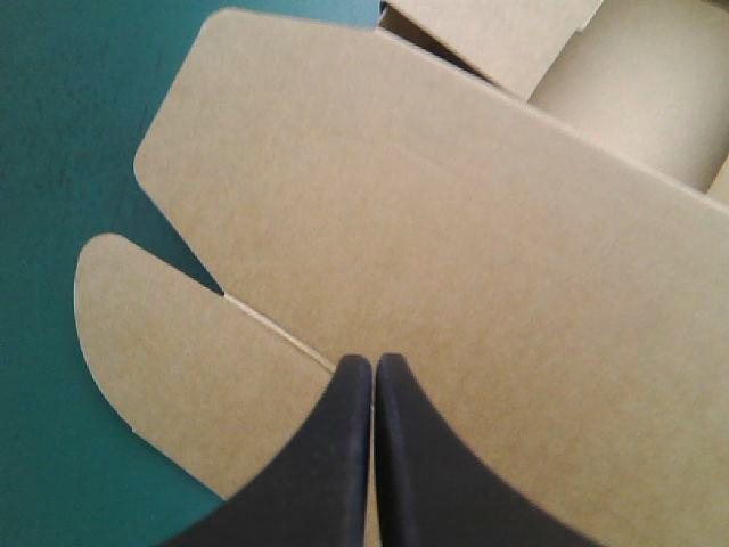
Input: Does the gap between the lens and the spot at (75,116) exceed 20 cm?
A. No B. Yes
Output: B.
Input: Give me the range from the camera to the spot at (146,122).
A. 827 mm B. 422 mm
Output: B.
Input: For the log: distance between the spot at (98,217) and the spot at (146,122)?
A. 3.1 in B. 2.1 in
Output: A.
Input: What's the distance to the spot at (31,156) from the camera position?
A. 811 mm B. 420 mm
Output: B.
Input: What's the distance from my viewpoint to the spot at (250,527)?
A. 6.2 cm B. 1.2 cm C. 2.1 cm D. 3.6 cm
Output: A.
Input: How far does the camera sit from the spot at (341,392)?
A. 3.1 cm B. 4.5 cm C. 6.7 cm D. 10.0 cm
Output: D.
